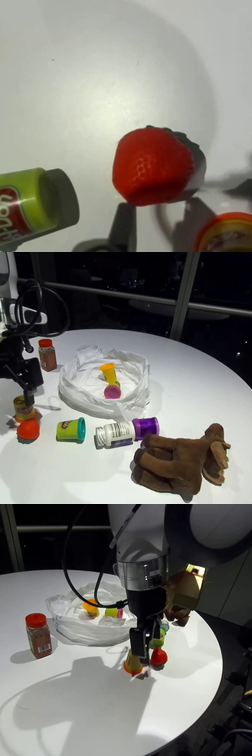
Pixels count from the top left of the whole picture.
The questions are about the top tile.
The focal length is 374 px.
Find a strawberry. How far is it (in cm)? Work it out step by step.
Location: (150, 164)
Opposite edges: (113, 166), (193, 166)
Span in pixels = 193 - 113 = 80 px
Actual span ≈ 4.4 cm
Depth = focal length · actual span / span in pixels = 374 · 4.4 / 80 = 20.6 cm
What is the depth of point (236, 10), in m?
0.223
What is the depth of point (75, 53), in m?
0.238
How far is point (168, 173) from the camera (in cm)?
19.5
